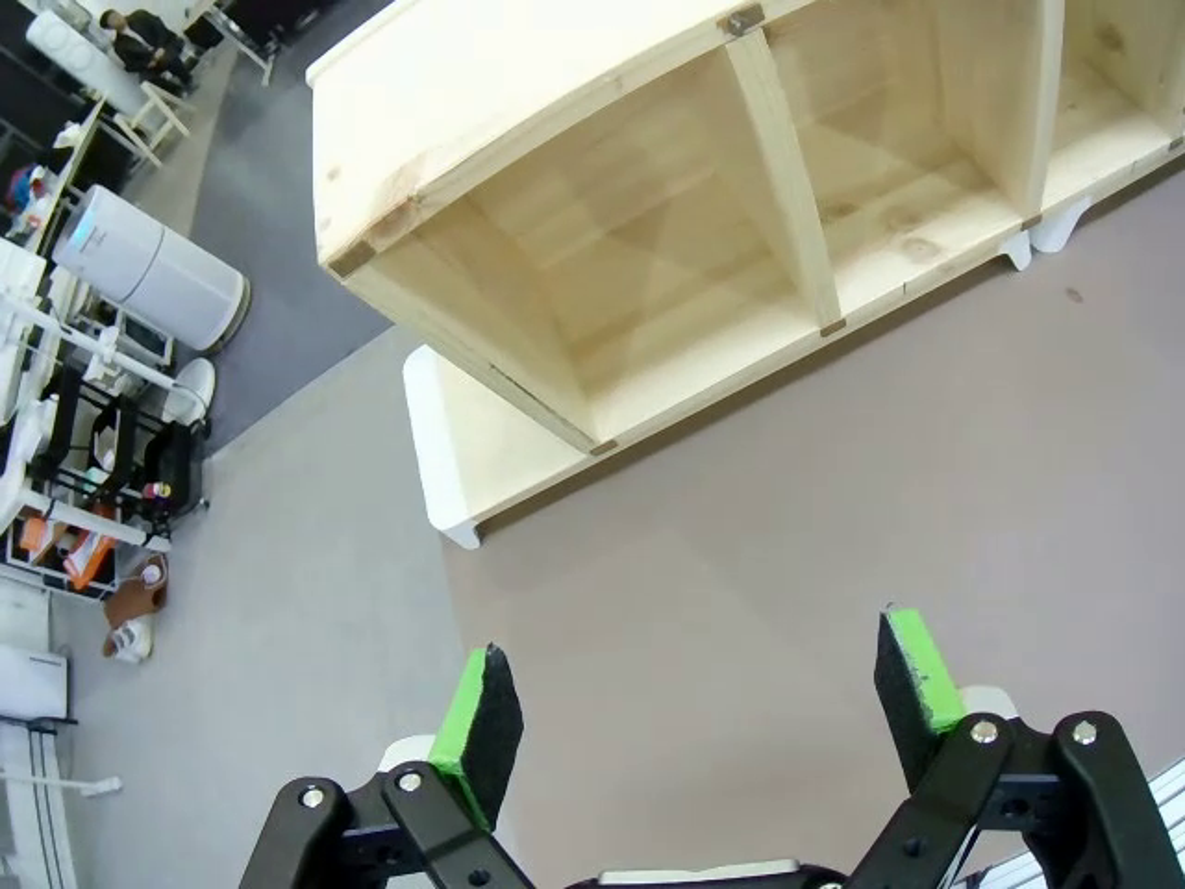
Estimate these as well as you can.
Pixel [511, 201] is 157 millimeters above the table.
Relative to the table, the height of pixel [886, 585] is 0 millimeters.
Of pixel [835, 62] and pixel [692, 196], pixel [692, 196] is lower.
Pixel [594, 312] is 70 millimeters above the table.
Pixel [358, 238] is 336 millimeters above the table.
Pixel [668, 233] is 71 millimeters above the table.
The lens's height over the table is 494 millimeters.
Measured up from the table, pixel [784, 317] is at 68 millimeters.
